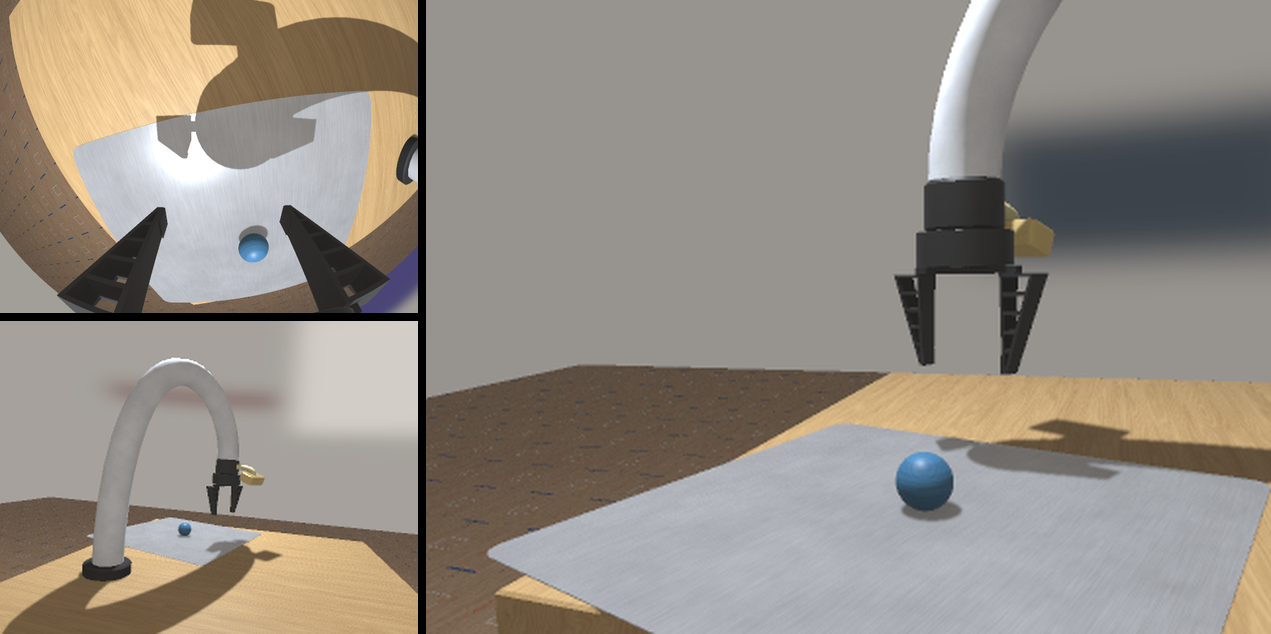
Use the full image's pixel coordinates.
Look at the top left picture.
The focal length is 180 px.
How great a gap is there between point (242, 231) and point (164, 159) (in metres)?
0.138

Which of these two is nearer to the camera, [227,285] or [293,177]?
[293,177]

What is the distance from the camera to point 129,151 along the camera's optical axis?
0.182 meters

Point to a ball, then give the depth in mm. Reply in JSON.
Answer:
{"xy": [253, 247], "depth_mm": 190}

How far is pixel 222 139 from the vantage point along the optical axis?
178 millimetres

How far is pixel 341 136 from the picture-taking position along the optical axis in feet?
0.572

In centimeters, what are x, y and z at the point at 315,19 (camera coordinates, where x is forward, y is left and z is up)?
(12.9, -11.6, 15.0)

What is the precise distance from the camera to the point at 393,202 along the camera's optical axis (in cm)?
21.9

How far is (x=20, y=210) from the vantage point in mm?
1178

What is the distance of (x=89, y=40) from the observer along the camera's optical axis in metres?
0.138

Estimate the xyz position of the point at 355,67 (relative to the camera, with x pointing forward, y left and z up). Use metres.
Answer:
(0.145, -0.175, 0.108)

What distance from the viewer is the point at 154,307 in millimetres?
1668

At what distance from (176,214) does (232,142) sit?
0.111 meters

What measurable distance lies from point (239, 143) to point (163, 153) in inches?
3.10

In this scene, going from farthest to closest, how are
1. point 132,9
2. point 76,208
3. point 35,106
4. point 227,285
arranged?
1. point 76,208
2. point 227,285
3. point 35,106
4. point 132,9

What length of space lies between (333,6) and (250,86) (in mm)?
158

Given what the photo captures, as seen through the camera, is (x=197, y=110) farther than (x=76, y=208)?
No

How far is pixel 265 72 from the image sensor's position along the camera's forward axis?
0.155 metres
